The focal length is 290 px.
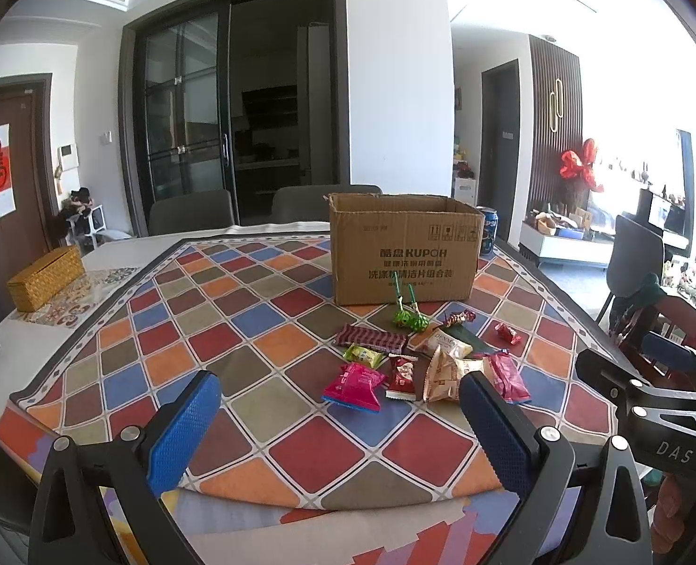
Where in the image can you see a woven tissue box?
(45, 277)

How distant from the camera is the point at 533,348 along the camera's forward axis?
345mm

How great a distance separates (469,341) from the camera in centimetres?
35.2

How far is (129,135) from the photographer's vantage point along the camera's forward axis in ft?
4.458

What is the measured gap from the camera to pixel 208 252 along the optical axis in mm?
687

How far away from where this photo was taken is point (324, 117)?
1.518m

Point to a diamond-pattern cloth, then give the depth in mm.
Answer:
(249, 328), 398 mm

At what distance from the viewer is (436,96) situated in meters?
1.312

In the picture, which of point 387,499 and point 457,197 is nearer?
point 387,499

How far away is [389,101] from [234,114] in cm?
266.5

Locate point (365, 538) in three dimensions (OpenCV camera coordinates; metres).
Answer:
(0.015, 0.191, 0.153)

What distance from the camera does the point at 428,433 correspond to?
245mm

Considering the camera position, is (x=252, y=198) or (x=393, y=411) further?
(x=252, y=198)

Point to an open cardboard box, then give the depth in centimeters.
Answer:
[402,249], 40.7 centimeters

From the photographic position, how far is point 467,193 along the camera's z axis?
3.462m

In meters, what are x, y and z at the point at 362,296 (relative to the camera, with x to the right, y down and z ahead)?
(0.022, 0.021, 0.441)

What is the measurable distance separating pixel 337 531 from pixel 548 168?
2995 millimetres

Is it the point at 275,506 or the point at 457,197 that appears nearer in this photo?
the point at 275,506

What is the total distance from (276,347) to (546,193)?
9.472 ft

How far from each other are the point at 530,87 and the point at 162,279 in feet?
9.907

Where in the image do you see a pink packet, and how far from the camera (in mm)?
[354,387], 265 mm
